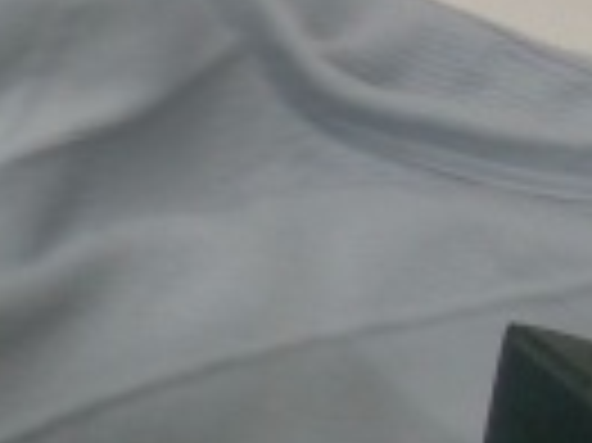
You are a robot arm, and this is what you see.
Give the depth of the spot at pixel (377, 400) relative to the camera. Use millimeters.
186 mm
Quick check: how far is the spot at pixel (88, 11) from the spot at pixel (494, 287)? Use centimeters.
10.1 cm
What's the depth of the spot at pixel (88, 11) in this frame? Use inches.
8.3 in
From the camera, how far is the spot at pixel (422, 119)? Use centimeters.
22.8 cm
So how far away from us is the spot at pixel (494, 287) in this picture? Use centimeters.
20.8 cm
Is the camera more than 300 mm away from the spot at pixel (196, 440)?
no
